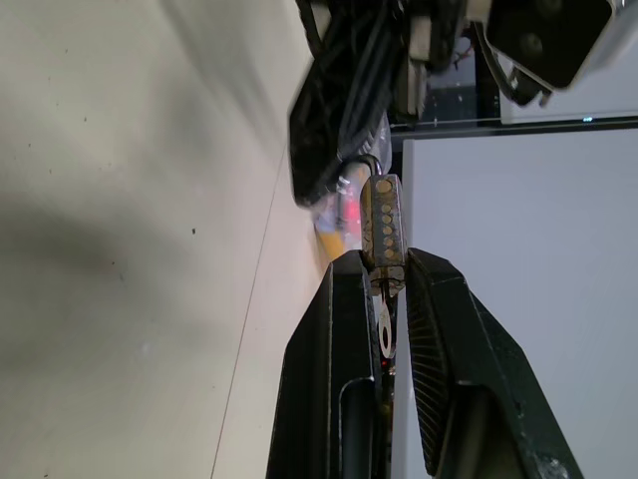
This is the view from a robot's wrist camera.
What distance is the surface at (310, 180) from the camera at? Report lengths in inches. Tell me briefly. Roughly 4.5 inches.
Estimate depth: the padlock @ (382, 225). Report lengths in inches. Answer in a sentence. Its depth is about 4.0 inches.
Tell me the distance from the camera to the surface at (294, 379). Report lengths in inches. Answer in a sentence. The camera is 2.4 inches from the surface at (294, 379).
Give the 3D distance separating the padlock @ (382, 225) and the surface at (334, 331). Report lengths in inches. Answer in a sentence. They're about 1.7 inches apart.
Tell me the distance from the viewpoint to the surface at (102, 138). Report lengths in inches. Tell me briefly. Approximately 5.4 inches.
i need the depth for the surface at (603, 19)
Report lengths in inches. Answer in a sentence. It's 4.7 inches away.
